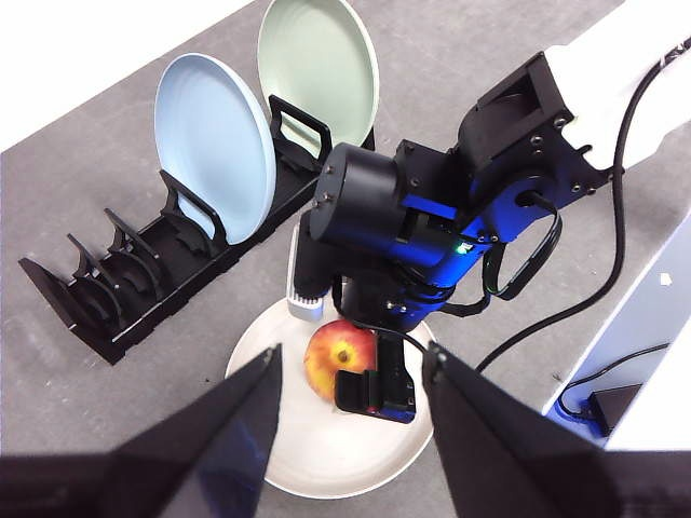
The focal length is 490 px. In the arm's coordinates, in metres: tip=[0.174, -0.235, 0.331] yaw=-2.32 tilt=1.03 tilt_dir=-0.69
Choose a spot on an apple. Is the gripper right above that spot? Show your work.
Apple: pixel (337, 358)
Where the gripper would land: below the picture
Offset right in the picture: about -0.040 m
Offset up in the picture: about 0.134 m
Picture right, in the arm's axes = (cos(yaw), sin(yaw)) = (cos(-2.32), sin(-2.32)) = (-0.681, -0.732)
Picture up, in the arm's axes = (-sin(yaw), cos(yaw)) = (0.732, -0.681)
Move = offset right * picture right + offset up * picture up = -0.040 * (-0.681, -0.732) + 0.134 * (0.732, -0.681) = (0.125, -0.062) m
Goal = tip + move = (0.174, -0.235) + (0.125, -0.062) = (0.299, -0.297) m
Distance to move = sqrt(0.125^2 + (-0.062)^2) = 0.140 m
Lined up (within 0.02 m)? 0.140 >= 0.02, so no
